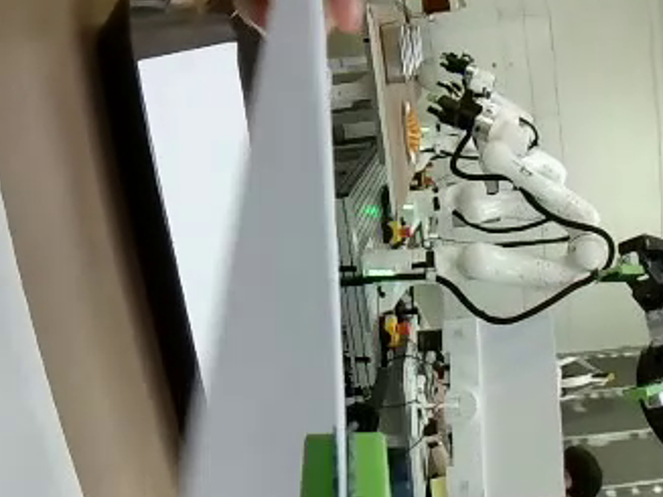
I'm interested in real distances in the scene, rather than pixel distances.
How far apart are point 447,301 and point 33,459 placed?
7.497 feet

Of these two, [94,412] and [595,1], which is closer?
[94,412]

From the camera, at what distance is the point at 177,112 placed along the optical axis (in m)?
0.47

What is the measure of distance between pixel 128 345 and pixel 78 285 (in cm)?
6.2

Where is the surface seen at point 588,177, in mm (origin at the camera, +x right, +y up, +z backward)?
(1836, 502, -4997)

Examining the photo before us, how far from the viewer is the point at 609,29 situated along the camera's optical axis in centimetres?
469.8

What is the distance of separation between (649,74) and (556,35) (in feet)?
2.34

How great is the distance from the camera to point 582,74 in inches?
189.75

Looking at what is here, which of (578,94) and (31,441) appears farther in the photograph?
(578,94)

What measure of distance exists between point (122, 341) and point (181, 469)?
107 millimetres

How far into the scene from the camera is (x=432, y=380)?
8.217 feet

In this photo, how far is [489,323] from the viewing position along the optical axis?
241.0 cm

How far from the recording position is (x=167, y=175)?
449mm

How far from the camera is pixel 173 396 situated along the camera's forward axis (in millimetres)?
443

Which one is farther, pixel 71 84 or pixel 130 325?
pixel 130 325

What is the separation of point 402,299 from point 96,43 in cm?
225.9

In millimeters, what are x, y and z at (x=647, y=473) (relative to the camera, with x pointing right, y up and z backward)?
(2171, -1535, -4545)

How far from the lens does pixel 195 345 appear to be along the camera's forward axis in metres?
0.47

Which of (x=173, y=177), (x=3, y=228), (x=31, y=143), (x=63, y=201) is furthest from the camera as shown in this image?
(x=173, y=177)

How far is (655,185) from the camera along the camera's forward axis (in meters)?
4.88

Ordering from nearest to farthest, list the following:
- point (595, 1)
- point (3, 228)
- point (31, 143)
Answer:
point (3, 228) → point (31, 143) → point (595, 1)

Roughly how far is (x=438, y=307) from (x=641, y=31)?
3196 millimetres

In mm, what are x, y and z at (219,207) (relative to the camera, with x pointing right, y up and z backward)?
(-82, 30, -537)
